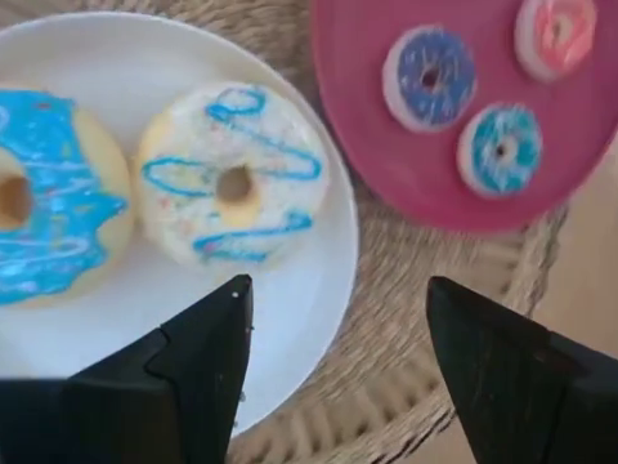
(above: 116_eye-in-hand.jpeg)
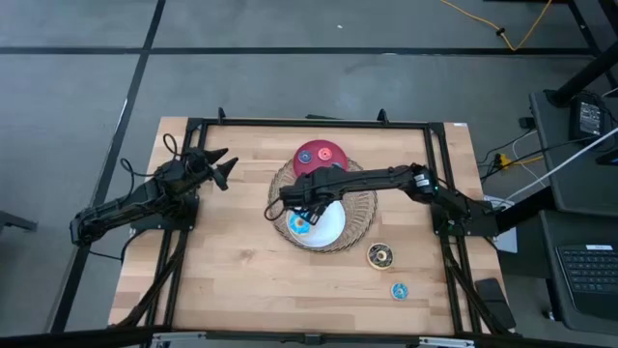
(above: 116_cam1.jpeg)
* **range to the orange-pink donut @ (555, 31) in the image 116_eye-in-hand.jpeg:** 22.4 cm
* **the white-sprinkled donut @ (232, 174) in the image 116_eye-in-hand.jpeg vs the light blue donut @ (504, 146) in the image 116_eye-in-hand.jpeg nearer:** The white-sprinkled donut
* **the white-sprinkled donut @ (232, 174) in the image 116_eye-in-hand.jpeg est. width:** 7.7 cm
